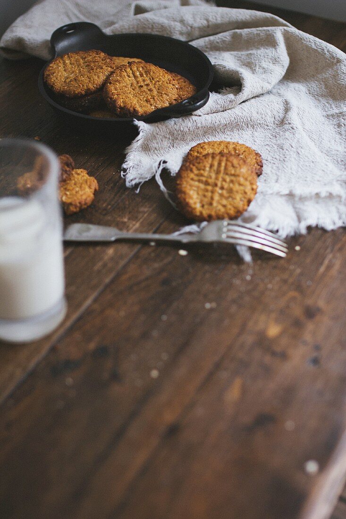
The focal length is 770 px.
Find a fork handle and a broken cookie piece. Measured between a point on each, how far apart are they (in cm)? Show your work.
Fork handle: at (116, 234), depth ≈ 64.1 cm
Broken cookie piece: at (77, 191), depth ≈ 66.5 cm
Offset across the image ≈ 5.2 cm
Depth offset = 66.5 − 64.1 = 2.4 cm
Total distance = √(offset across the image² + depth offset²) = √(5.2² + 2.4²) = 5.7 cm
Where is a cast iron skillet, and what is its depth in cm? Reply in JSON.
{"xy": [132, 48], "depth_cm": 84.7}
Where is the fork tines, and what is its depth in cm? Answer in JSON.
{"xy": [253, 238], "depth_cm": 63.2}
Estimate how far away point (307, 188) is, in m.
0.692
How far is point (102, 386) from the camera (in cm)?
54.7
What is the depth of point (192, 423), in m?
0.530
